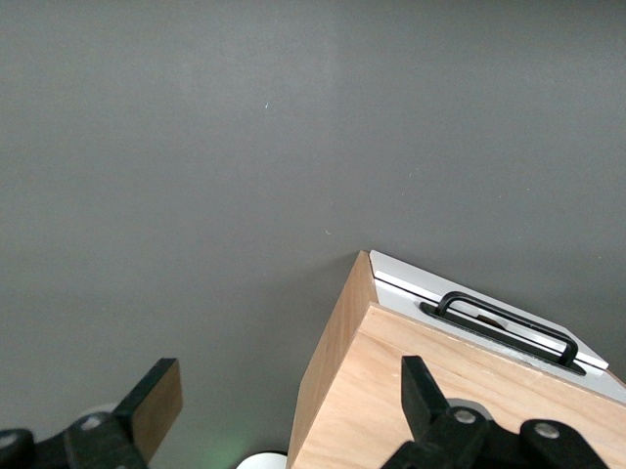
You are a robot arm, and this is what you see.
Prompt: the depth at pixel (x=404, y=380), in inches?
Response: 5.7 in

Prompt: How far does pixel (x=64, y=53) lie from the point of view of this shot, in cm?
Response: 54.2 cm

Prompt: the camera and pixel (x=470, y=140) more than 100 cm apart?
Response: no

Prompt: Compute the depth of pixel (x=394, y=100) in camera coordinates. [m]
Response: 0.527 m

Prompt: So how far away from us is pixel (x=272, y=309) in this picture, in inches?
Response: 24.1 in

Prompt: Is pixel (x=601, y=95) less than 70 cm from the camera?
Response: yes

